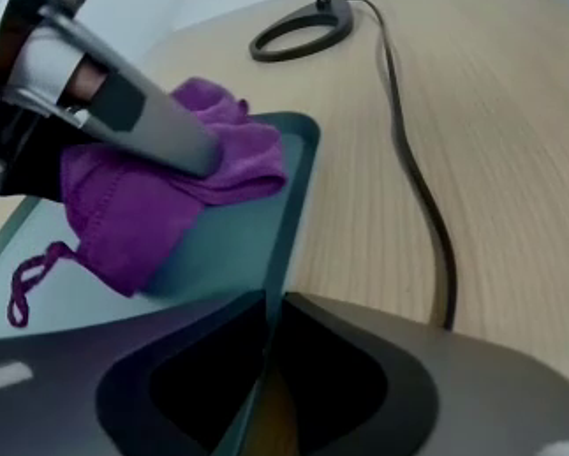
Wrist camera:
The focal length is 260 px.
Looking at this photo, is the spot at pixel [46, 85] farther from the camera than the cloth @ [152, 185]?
no
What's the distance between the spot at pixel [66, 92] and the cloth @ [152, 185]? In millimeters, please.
The real-world distance between the spot at pixel [66, 92] and the cloth @ [152, 185] is approximately 61mm.
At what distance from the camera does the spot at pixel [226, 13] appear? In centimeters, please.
Measured from the camera, the spot at pixel [226, 13] is 59.7cm away.
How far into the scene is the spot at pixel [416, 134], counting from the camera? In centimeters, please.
The distance from the camera to the spot at pixel [416, 134] is 14.5cm.
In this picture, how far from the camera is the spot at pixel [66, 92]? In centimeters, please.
Measured from the camera, the spot at pixel [66, 92] is 7.5cm away.
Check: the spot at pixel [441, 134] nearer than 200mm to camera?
yes
